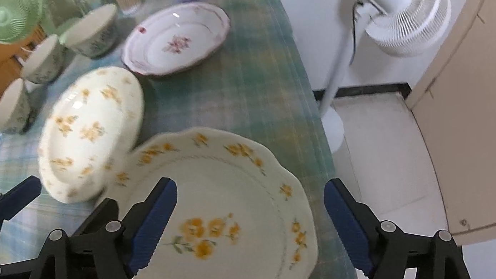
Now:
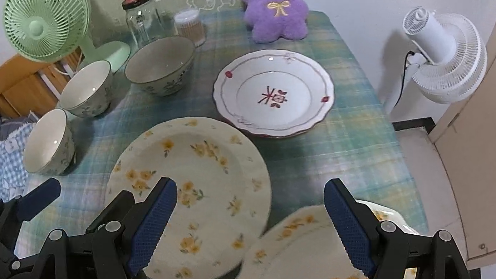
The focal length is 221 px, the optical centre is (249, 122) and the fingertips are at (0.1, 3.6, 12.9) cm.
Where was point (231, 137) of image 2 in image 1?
[124, 79]
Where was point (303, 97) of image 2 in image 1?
[203, 40]
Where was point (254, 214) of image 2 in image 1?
[125, 140]
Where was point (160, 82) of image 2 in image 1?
[86, 44]
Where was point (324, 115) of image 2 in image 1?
[209, 51]
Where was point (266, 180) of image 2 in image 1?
[139, 111]
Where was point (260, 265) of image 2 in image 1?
[124, 189]
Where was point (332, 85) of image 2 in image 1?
[228, 26]
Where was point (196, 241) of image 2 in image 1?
[92, 170]
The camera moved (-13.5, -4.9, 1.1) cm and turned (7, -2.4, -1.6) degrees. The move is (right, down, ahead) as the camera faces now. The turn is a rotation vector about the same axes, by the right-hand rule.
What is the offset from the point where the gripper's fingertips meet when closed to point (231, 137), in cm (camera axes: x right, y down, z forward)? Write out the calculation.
In image 1: (124, 79)
Lens distortion: too large to triangulate
Depth by eye ≈ 26.3 cm
Right of the camera = (x − centre x) × depth / focal length = (231 − 249) × 26.3 / 221 = -2.1 cm
Down from the camera = (y − centre y) × depth / focal length = (137 − 122) × 26.3 / 221 = 1.8 cm
Offset = (right, down, depth) − fingertips = (-2.1, 1.8, 26.3) − (0.1, 3.6, 12.9) = (-2.2, -1.8, 13.4) cm
Between the fingers? no
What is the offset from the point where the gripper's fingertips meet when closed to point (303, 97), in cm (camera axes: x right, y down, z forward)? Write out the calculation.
In image 1: (203, 40)
Lens distortion: small
Without the rotation = (203, 40) rotated by (-7, 2.4, 1.6) degrees = (216, 69)
Shift in x = 216 − 303 = -87 px
Pixels from centre = 216 − 249 = -33 px
Depth = (focal length × move right − pixels from centre × move ahead) / shift = (221 × (-13.5) − (-33) × 1.1) / (-87) = (-2983.5 − (-36.3)) / (-87) = -2947.2 / (-87) = 33.9 cm
Right of the camera ≈ 8.4 cm
Down from the camera ≈ -3.9 cm
Offset = (right, down, depth) − fingertips = (8.4, -3.9, 33.9) − (0.1, 3.6, 12.9) = (8.3, -7.5, 21.0) cm
Between the fingers? no
